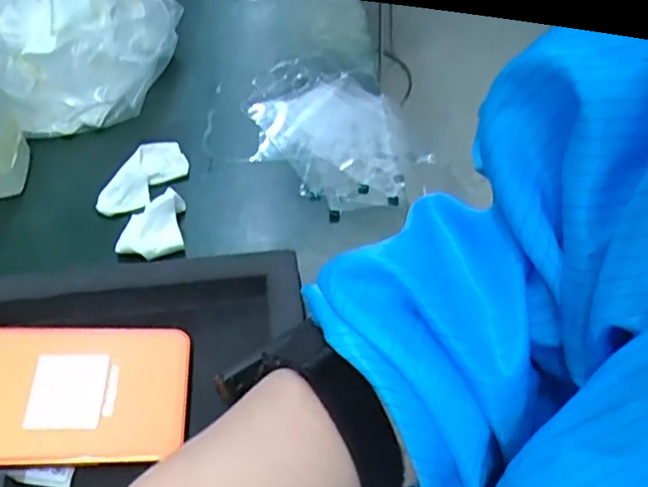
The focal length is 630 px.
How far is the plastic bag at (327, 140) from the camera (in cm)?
48.8
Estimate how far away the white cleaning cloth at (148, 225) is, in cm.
41.8
